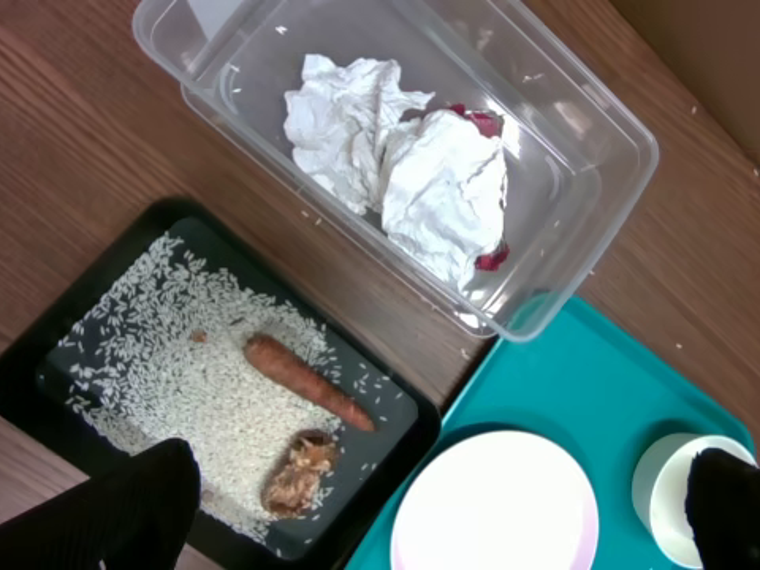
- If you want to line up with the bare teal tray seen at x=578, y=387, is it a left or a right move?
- Hmm, right.
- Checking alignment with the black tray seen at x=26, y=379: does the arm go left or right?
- My answer: left.
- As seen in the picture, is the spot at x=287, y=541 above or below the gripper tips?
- The spot at x=287, y=541 appears below the gripper tips in the picture.
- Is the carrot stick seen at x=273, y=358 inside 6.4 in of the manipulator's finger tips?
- No.
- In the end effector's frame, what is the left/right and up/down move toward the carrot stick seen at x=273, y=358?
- Aligning the claw with the carrot stick seen at x=273, y=358 in the gripper frame takes 12.9 cm to the left and 14.5 cm down.
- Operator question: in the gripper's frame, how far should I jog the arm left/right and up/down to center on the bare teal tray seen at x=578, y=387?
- You'd move 12.2 cm to the right and 21.9 cm down.
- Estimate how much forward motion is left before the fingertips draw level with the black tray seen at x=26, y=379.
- The black tray seen at x=26, y=379: 22.5 cm.
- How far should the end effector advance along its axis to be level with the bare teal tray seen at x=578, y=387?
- 31.5 cm ahead.
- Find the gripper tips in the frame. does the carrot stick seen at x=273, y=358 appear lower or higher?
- In the frame, the carrot stick seen at x=273, y=358 appears higher than the gripper tips.
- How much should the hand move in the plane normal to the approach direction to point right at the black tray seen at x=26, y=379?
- To line the gripper up with the black tray seen at x=26, y=379 in its own frame, it should move 29.9 cm to the left and 14.6 cm down.
